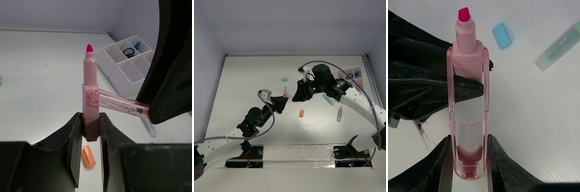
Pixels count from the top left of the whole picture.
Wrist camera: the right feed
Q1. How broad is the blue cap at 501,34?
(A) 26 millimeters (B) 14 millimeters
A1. A

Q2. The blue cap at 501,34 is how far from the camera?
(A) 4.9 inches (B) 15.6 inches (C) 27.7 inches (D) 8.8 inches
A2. B

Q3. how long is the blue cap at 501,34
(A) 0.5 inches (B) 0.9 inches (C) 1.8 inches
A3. C

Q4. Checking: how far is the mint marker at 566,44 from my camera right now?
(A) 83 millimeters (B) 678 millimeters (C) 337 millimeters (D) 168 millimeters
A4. C

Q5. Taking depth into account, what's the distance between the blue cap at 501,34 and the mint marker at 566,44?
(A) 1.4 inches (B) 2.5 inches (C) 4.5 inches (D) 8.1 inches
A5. C

